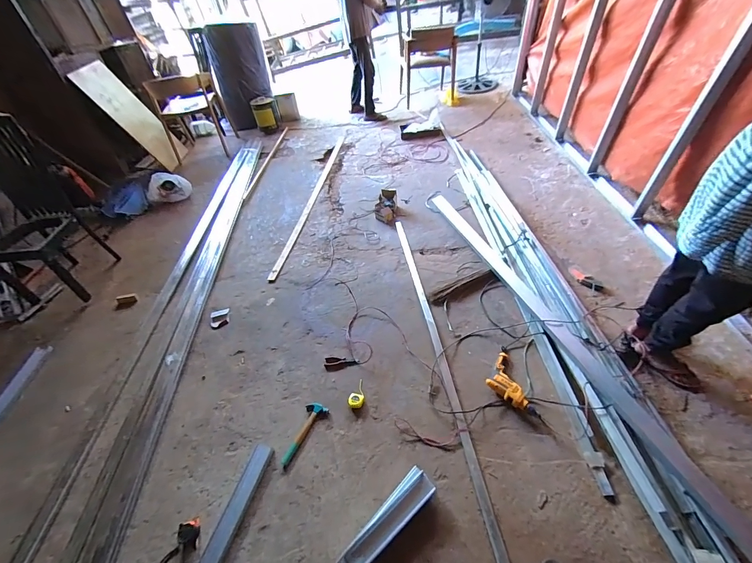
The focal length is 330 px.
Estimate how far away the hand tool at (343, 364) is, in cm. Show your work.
Edge pixels: (323, 364), (359, 363)
Physical span across the line of sight ≈ 18.5 cm
Span in the image = √((359 − 323)² + (364 − 363)²) = 36 px
Depth = focal length × physical span ÷ span in the image = 330 × 18.5 ÷ 36 = 169.6 cm
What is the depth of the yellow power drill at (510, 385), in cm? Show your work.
Edge pixels: (503, 349), (538, 417)
Physical span across the line of sight ≈ 35.1 cm
Span in the image = √((538 − 503)² + (417 − 349)²) = 76 px
Depth = focal length × physical span ÷ span in the image = 330 × 35.1 ÷ 76 = 152.4 cm
